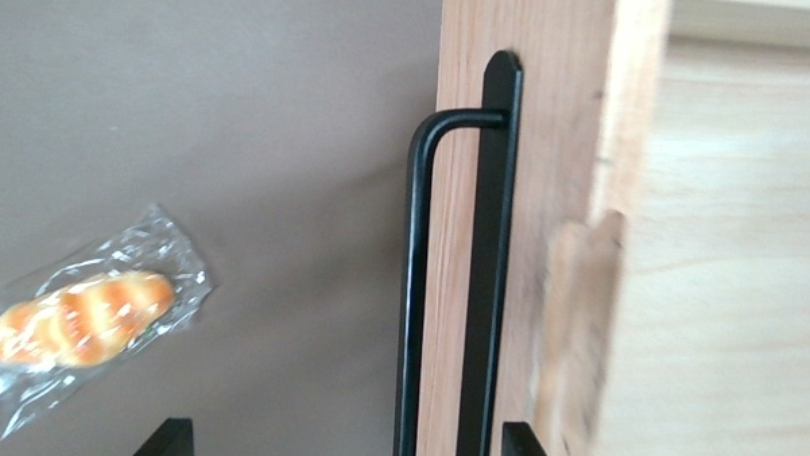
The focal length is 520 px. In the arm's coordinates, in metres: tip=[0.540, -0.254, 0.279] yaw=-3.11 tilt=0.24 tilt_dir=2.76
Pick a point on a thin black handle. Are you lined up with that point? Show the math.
Thin black handle: pixel (496, 120)
Spot straight below the gripper: (289, 215)
Error right in the image ≈ 0.061 m
Error up in the image ≈ 0.084 m
Image right, in the arm's axes = (cos(yaw), sin(yaw)) = (cos(-3.11), sin(-3.11)) = (-1.000, -0.032)
Image up, in the arm's axes = (-sin(yaw), cos(yaw)) = (0.032, -1.000)
Move = error right · image right + error up · image up = 0.061 · (-1.000, -0.032) + 0.084 · (0.032, -1.000) = (-0.058, -0.086) m
New position = tip + move = (0.540, -0.254) + (-0.058, -0.086) = (0.482, -0.340) m
Length of the move = √((-0.058)² + (-0.086)²) = 0.104 m
Lined up (within 0.02 m)? 0.104 ≥ 0.02, so no
